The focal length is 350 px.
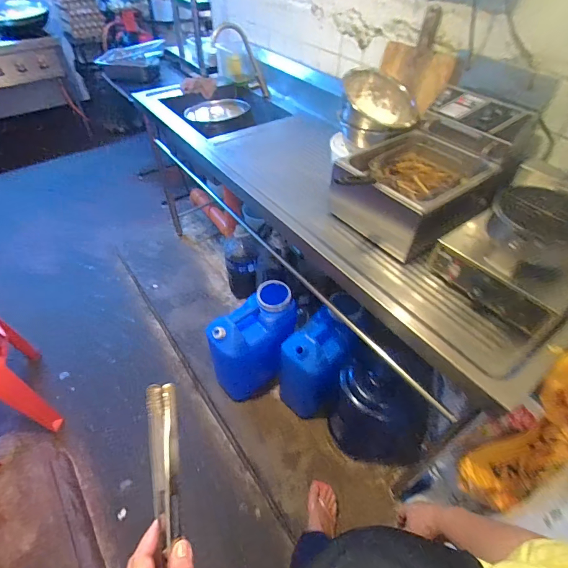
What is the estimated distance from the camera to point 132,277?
1.835 m

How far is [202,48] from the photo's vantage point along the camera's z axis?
186.1 centimetres

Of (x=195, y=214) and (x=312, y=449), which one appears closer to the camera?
(x=312, y=449)

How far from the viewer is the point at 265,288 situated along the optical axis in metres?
1.190

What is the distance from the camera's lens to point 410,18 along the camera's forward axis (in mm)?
1029

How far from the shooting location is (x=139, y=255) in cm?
193.7

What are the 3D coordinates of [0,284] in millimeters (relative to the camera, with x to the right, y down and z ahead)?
(-1662, 5, 2030)

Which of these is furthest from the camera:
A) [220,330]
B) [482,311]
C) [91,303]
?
[91,303]

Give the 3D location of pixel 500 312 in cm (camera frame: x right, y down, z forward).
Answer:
(42.7, 5.6, 68.2)

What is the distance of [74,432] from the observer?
1.394 m

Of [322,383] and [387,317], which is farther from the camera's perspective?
[322,383]

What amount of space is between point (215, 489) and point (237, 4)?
2.058 metres

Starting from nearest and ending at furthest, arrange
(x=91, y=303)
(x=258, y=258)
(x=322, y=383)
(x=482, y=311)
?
(x=482, y=311), (x=322, y=383), (x=258, y=258), (x=91, y=303)

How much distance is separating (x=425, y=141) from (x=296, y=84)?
84.0 centimetres

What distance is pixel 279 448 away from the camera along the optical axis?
1.220m

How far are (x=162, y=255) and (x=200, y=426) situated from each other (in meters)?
0.959

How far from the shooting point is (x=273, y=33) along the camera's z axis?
145.7 centimetres

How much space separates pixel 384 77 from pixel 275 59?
2.555ft

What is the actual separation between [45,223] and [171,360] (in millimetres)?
1367

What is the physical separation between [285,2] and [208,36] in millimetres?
688

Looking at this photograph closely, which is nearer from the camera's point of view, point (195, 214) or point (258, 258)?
point (258, 258)

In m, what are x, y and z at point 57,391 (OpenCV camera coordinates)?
(-0.968, 0.459, 1.476)

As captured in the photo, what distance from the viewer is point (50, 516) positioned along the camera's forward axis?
3.271ft
